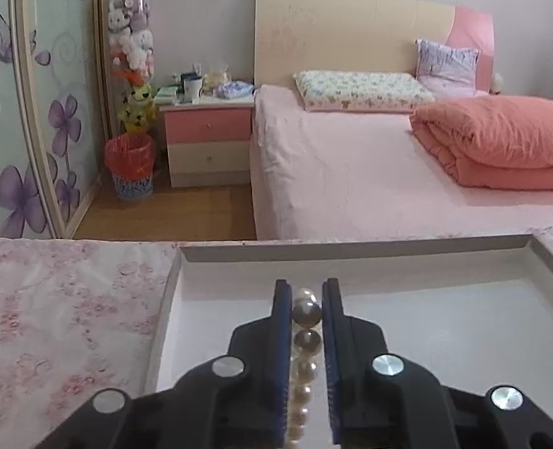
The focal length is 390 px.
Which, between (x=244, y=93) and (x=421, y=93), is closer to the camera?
(x=421, y=93)

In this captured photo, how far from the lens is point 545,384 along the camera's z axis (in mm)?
209

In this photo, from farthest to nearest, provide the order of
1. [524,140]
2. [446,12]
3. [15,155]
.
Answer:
[446,12] > [15,155] > [524,140]

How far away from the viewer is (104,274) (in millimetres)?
318

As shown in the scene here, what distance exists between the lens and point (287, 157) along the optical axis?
4.247 ft

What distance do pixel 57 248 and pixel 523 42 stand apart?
2845mm

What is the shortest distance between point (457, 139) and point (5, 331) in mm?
1276

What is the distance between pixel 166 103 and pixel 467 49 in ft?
5.720

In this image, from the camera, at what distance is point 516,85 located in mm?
2208

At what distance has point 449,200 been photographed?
3.512ft

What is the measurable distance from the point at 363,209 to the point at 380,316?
768mm

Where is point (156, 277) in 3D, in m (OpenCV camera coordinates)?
(-0.103, 0.046, 0.319)

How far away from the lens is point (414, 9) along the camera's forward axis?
6.127 feet

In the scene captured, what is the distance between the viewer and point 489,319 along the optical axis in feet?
0.884

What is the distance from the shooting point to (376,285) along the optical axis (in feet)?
1.002

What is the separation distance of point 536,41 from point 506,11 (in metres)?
0.352

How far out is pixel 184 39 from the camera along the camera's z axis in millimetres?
1927

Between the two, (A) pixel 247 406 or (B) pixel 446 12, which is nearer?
(A) pixel 247 406

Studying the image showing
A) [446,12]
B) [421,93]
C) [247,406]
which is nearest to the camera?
[247,406]

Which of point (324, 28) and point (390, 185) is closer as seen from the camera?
point (390, 185)

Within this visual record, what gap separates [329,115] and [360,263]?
4.759 ft

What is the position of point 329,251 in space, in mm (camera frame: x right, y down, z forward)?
(42, 22, 309)

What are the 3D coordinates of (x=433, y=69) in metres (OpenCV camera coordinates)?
(0.875, -0.866, 1.927)
